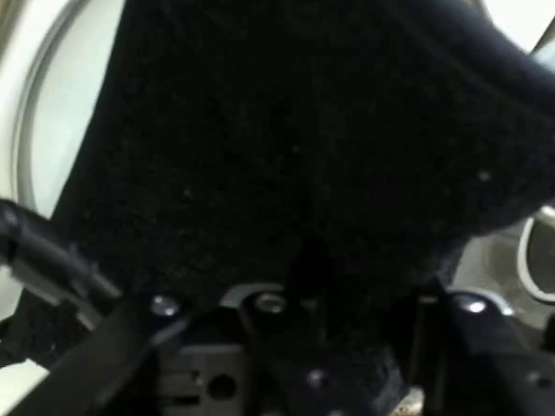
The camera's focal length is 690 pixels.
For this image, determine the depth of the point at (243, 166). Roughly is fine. ~6in
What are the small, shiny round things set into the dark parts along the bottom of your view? They look like metal screws or bolts in the gripper.
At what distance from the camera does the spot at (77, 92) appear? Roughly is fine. ~8in
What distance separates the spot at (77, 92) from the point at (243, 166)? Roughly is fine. ~3in
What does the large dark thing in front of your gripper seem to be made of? It seems to be made of soft fabric.
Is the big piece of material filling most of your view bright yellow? No, the big piece of material filling most of the view is black.
